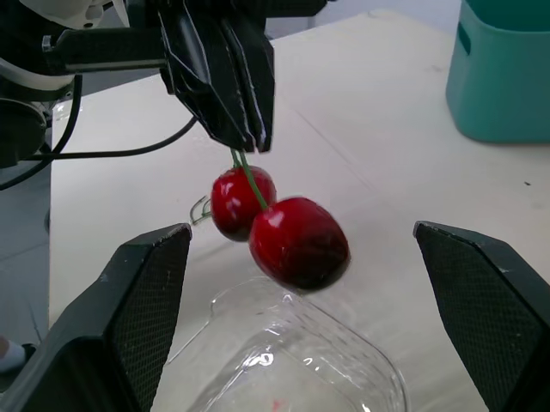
camera-to-surface at (245, 329) distance (millimeters)	307
the surface at (216, 342) distance from viewpoint (millimeters)	302
nearest to cam (the surface at (53, 196)|the surface at (56, 279))	surface at (56, 279)
depth reading for the surface at (542, 211) (millimeters)	354
dist the surface at (53, 196) to the surface at (345, 170) (millimeters)	405
